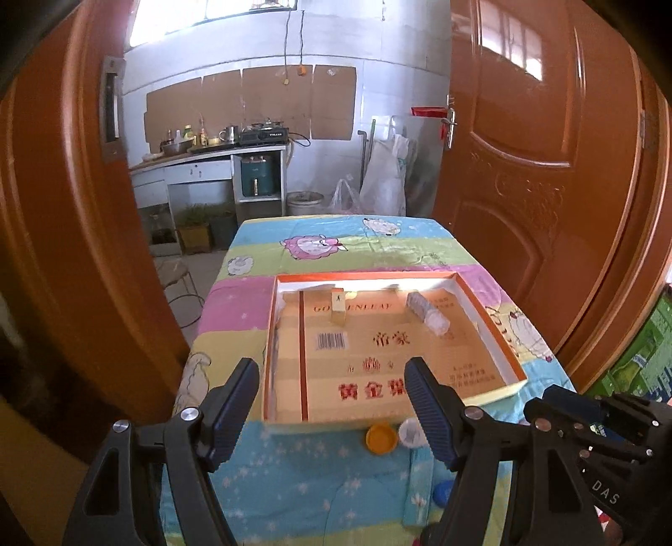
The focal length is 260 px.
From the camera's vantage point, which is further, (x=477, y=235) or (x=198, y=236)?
(x=198, y=236)

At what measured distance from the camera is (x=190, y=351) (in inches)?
11.59

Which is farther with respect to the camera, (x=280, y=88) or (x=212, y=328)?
(x=280, y=88)

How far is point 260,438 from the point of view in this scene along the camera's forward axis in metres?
0.217

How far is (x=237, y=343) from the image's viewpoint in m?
0.308

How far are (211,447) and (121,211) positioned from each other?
21.4 centimetres

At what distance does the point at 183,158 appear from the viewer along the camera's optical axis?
1.270 m

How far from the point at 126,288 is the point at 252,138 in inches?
59.14

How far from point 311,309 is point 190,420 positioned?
297 millimetres

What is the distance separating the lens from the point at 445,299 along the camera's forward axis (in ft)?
1.289

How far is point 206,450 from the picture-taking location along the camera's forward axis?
0.061 metres

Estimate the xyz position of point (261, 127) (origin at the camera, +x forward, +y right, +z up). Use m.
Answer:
(1.348, -0.461, 1.056)

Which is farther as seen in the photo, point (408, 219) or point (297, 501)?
point (408, 219)

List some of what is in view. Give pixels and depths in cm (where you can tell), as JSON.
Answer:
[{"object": "clear plastic tube", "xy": [426, 313]}, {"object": "shallow orange-rimmed cardboard tray", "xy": [459, 336], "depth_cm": 32.9}, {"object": "kitchen counter", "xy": [210, 156], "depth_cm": 130.2}, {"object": "small yellow box", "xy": [338, 309], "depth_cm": 33.8}]

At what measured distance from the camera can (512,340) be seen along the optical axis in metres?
0.327

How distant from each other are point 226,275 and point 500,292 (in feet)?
1.693

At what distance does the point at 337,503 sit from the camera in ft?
0.561

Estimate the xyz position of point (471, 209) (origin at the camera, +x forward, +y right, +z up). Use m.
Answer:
(0.836, 0.518, 0.319)
